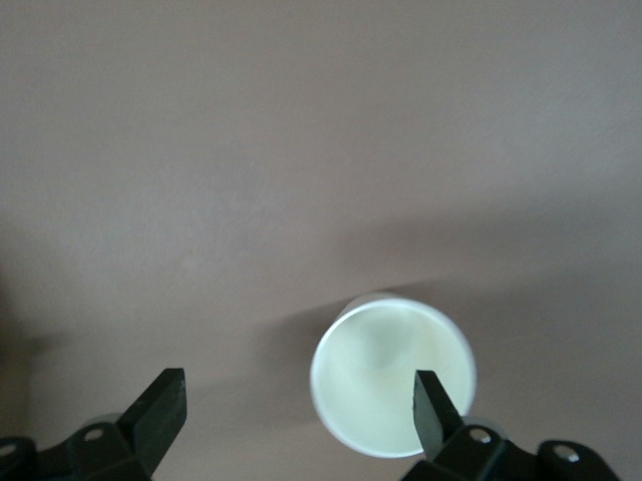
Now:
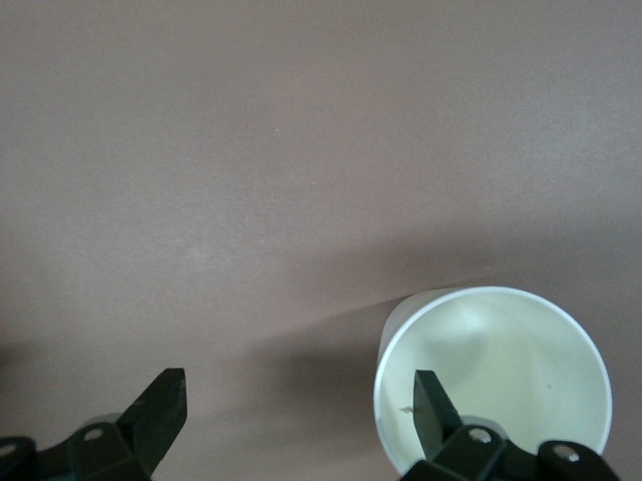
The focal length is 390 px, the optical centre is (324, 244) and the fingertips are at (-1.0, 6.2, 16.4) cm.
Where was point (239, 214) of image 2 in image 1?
[222, 232]
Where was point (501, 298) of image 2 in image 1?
[413, 307]
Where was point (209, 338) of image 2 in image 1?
[202, 329]
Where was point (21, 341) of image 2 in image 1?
[53, 332]
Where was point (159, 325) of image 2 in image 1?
[162, 320]
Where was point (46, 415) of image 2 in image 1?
[74, 390]
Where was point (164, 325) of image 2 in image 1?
[165, 320]
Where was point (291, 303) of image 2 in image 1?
[266, 301]
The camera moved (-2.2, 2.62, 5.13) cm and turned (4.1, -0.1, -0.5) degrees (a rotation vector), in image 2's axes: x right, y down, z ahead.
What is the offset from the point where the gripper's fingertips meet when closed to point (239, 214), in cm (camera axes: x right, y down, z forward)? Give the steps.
In image 1: (222, 232)
Lens distortion: small
Without the rotation = (222, 232) rotated by (-4.1, 0.1, 0.5) degrees = (223, 259)
Shift in y = 259 - 214 = 45 px
Pixels from centre = 259 - 244 = 15 px
Depth = (focal length × move down - pixels from centre × move ahead) / shift = (390 × 2.62 - 15 × 5.13) / 45 = (1021.8 - 76.95) / 45 = 944.85 / 45 = 21.0 cm
Right of the camera = (x - centre x) × depth / focal length = (239 - 324) × 21.0 / 390 = -4.6 cm
Down from the camera = (y - centre y) × depth / focal length = (214 - 244) × 21.0 / 390 = -1.6 cm
From the fingertips = (right, down, depth) - fingertips = (-4.6, -1.6, 21.0) - (-1.0, 6.2, 16.4) = (-3.6, -7.8, 4.6) cm
Would closing now pinch that exact spot? no
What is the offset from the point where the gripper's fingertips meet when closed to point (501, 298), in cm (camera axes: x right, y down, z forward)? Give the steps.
In image 1: (413, 307)
Lens distortion: small
Without the rotation = (413, 307) rotated by (-4.1, 0.1, 0.5) degrees = (414, 337)
Shift in x = 414 - 501 = -87 px
Pixels from centre = 414 - 324 = 90 px
Depth = (focal length × move right - pixels from centre × move ahead) / shift = (390 × (-2.2) - 90 × 5.13) / (-87) = (-858 - 461.7) / (-87) = -1319.7 / (-87) = 15.2 cm
Right of the camera = (x - centre x) × depth / focal length = (501 - 324) × 15.2 / 390 = 6.9 cm
Down from the camera = (y - centre y) × depth / focal length = (298 - 244) × 15.2 / 390 = 2.1 cm
From the fingertips = (right, down, depth) - fingertips = (6.9, 2.1, 15.2) - (-1.0, 6.2, 16.4) = (7.9, -4.1, -1.2) cm
Would closing now pinch that exact spot? no
